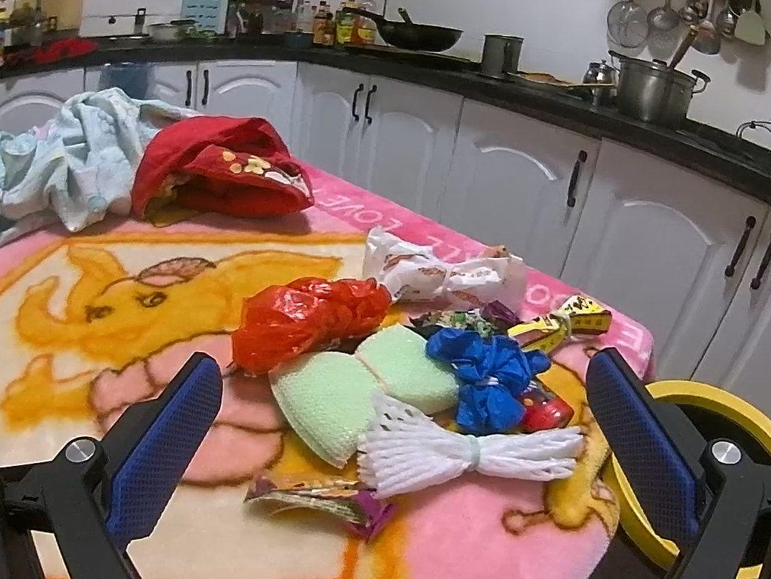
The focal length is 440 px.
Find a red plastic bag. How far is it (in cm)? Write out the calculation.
Pixel: (308, 317)
Edge pixels: (294, 280), (319, 348)
Size in the image = √((319 − 294)² + (348 − 280)²) = 72 px
Physical size ≈ 4.9 cm
Depth = focal length × physical size / size in the image = 440 × 4.9 / 72 = 29.9 cm
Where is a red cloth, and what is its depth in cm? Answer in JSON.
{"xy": [219, 173], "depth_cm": 47.1}
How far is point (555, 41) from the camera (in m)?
1.397
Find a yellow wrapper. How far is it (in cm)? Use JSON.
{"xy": [571, 321], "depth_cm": 39.0}
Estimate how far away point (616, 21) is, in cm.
120.1
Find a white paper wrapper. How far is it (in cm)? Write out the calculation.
Pixel: (441, 271)
Edge pixels: (364, 260), (523, 291)
Size in the image = √((523 − 364)² + (291 − 260)²) = 162 px
Physical size ≈ 15.2 cm
Depth = focal length × physical size / size in the image = 440 × 15.2 / 162 = 41.3 cm
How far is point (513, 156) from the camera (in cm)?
102.8
